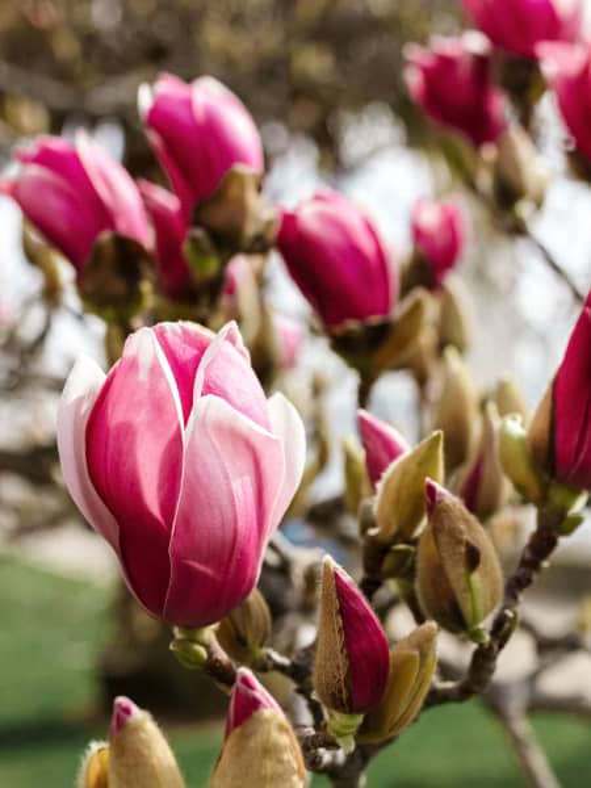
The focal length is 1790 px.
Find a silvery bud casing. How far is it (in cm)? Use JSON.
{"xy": [348, 653], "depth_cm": 42.8}
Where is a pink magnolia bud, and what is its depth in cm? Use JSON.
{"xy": [181, 465], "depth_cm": 41.4}
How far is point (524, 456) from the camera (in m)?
0.48
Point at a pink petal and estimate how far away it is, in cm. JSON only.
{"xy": [139, 460], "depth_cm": 41.2}
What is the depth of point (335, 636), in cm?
42.5
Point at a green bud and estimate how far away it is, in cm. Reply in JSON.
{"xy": [456, 566], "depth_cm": 45.9}
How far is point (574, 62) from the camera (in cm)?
61.0
